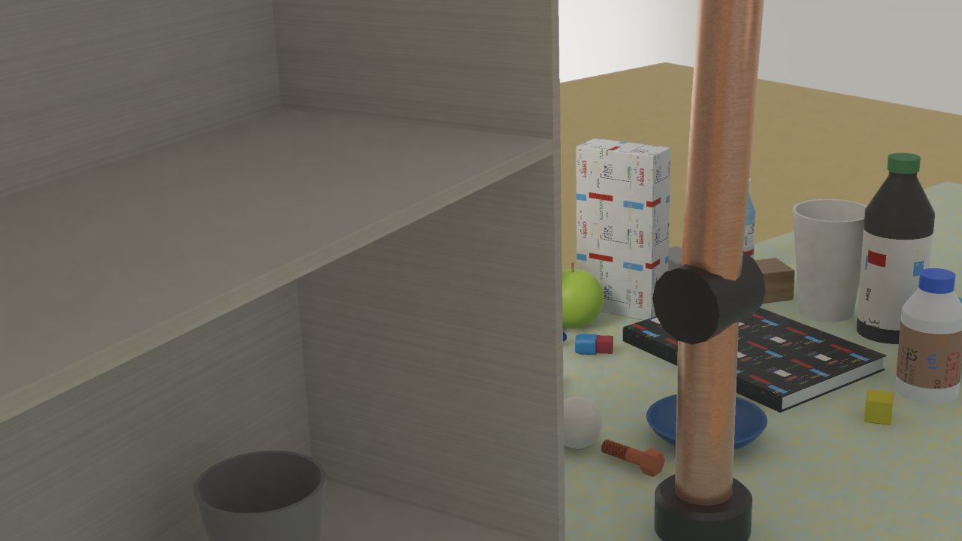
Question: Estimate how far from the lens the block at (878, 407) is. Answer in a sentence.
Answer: Measured from the camera, the block at (878, 407) is 1.098 m away.

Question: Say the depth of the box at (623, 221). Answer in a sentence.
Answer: The box at (623, 221) lies at roughly 1.319 m from the camera.

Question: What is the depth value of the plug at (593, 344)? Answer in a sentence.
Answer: Judging by eye, the plug at (593, 344) is 1.254 m from the camera.

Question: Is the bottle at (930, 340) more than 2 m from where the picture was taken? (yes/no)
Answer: No

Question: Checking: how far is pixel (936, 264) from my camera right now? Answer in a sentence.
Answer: The camera sees pixel (936, 264) at a depth of 1.473 m.

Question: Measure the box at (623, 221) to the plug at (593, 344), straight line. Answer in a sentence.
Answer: Going straight from the box at (623, 221) to the plug at (593, 344) covers 0.145 m.

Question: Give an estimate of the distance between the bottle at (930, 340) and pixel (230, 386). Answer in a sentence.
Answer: In the real scene, the bottle at (930, 340) and pixel (230, 386) are separated by 0.607 m, point to point.

